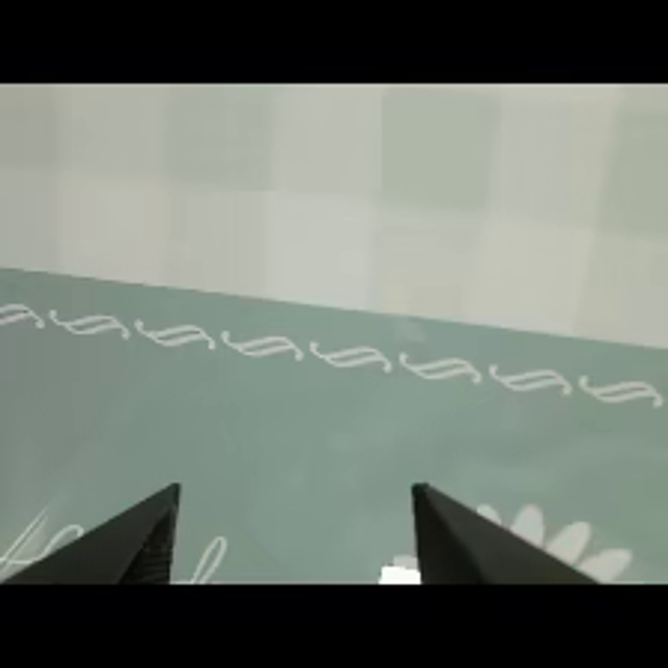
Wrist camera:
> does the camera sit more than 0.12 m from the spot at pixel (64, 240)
Yes
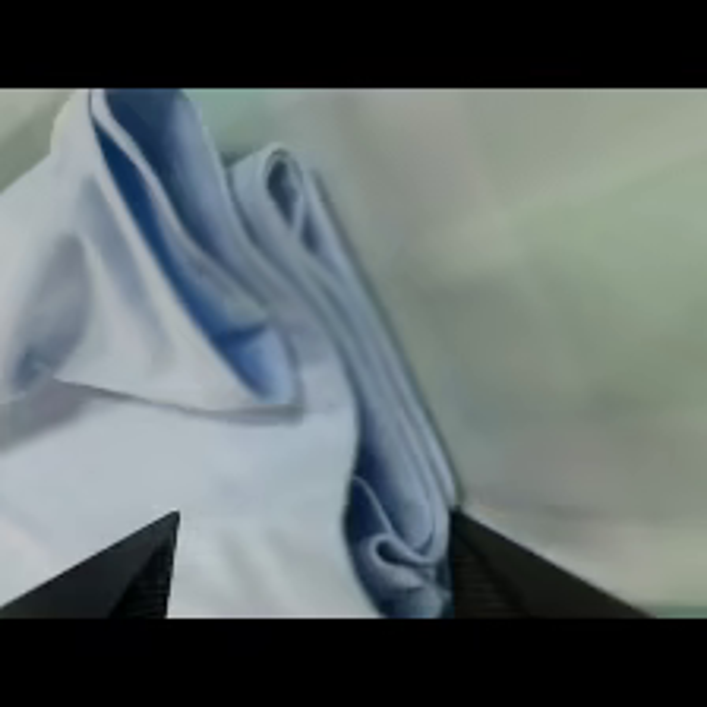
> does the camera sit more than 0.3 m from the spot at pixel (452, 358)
No
